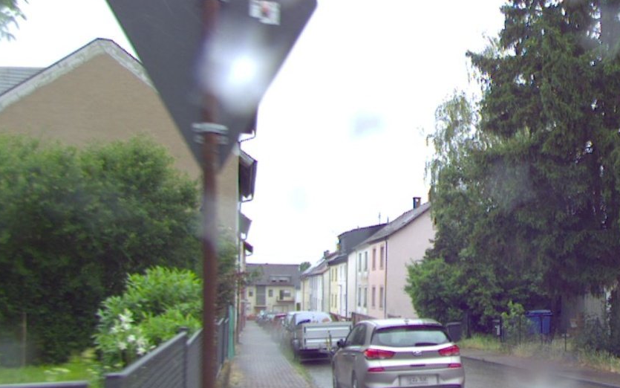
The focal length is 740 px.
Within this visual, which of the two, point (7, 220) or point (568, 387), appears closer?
point (568, 387)

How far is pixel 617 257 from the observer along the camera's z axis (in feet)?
67.4

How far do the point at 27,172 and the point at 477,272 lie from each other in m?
21.7

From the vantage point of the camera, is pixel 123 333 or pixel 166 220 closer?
pixel 123 333

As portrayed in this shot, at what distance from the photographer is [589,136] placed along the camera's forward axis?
62.6ft

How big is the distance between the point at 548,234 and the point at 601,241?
4.78 feet

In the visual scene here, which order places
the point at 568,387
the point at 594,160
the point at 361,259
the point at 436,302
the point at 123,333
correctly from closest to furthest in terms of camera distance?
the point at 123,333, the point at 568,387, the point at 594,160, the point at 436,302, the point at 361,259

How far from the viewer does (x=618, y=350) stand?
19217 millimetres

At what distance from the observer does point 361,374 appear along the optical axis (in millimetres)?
11275

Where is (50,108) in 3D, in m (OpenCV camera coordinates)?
(-8.47, -2.65, 27.38)

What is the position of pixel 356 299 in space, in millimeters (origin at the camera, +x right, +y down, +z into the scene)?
(4213, 9083, 66150)

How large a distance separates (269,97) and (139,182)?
14.9 m

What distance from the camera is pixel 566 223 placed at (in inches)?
748

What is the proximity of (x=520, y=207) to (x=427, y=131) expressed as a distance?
20026 millimetres

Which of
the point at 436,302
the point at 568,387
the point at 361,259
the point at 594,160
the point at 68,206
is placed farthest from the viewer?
the point at 361,259

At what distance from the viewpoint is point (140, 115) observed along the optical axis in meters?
27.6

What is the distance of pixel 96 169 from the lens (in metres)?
17.6

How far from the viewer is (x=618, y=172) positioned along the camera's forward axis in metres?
17.7

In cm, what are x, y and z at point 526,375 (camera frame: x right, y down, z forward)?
(522, 419, 1695)

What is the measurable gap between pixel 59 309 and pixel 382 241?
124ft

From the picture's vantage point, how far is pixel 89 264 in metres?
17.6

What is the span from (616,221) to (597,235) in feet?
2.52
